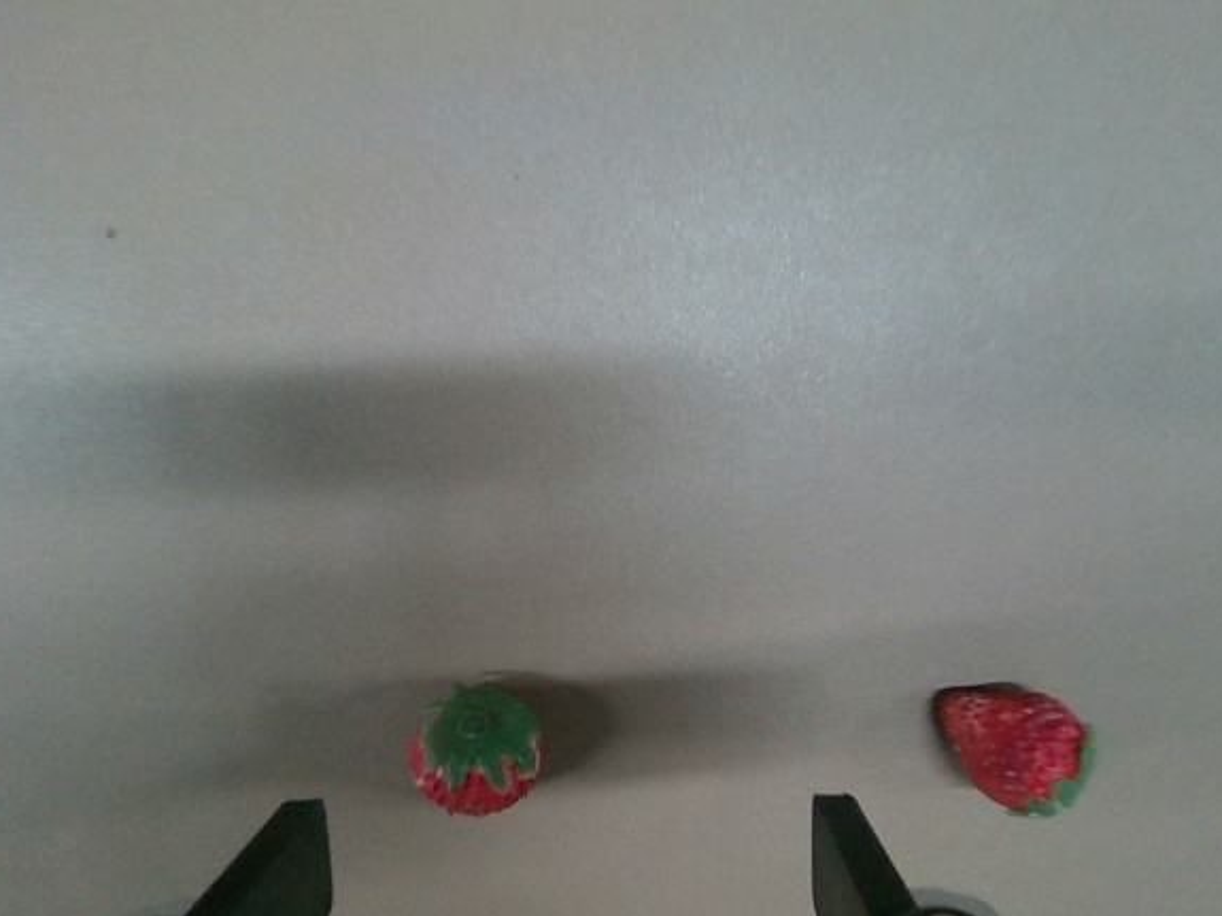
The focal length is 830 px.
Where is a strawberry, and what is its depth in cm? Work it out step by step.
Position in the image: (477, 744)
Edges: (440, 806), (514, 700)
Apparent span = √((514 − 440)² + (806 − 700)²) = 129 px
Actual span ≈ 3.1 cm
Depth = focal length × actual span / apparent span = 830 × 3.1 / 129 = 19.9 cm
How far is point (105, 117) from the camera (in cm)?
18.4
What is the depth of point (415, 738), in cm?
20.8
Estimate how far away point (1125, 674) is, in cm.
22.4
